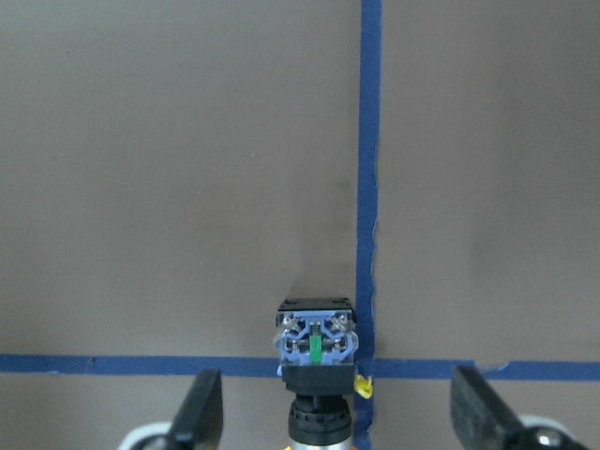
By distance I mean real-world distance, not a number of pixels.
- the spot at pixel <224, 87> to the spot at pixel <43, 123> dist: 93 mm
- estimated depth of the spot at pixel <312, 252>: 214 mm
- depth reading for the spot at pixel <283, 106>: 210 mm
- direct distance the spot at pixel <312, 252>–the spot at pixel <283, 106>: 72 mm
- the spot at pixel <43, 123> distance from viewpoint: 216 mm
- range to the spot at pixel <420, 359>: 214 mm
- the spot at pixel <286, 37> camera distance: 208 mm
